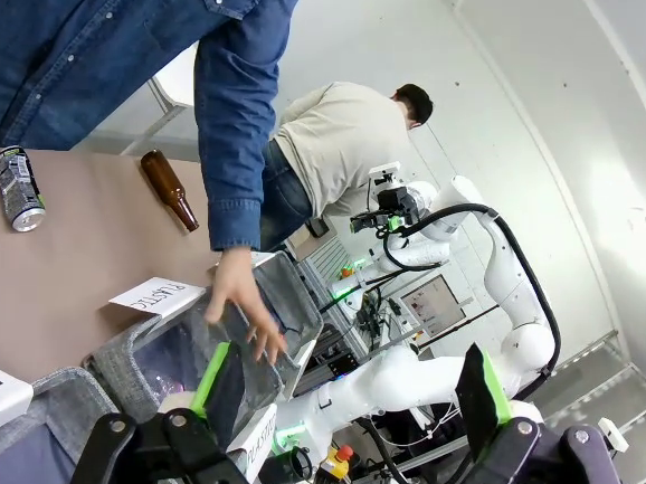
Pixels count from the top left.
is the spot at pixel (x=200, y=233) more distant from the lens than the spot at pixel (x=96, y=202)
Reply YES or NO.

YES.

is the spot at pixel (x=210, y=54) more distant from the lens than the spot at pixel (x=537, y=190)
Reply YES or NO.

NO.

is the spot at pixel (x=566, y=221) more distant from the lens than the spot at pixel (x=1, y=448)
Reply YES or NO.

YES.

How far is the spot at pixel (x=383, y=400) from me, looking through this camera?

785 mm.

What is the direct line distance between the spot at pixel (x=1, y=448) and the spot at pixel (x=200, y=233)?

762 mm.

